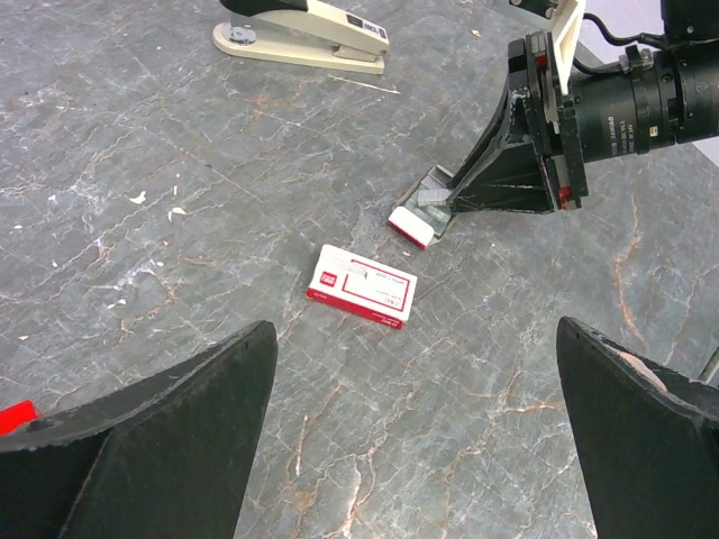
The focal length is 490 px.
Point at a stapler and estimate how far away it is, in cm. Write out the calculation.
Location: (302, 33)
Edges: (229, 22), (389, 43)
Span in pixels = sqrt((389 - 229)^2 + (43 - 22)^2) = 161 px
Physical span ≈ 14.2 cm
Distance from the camera = focal length * physical span / span in pixels = 490 * 14.2 / 161 = 43.2 cm
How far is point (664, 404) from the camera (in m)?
0.085
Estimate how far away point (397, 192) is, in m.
0.396
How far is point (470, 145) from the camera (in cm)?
46.3
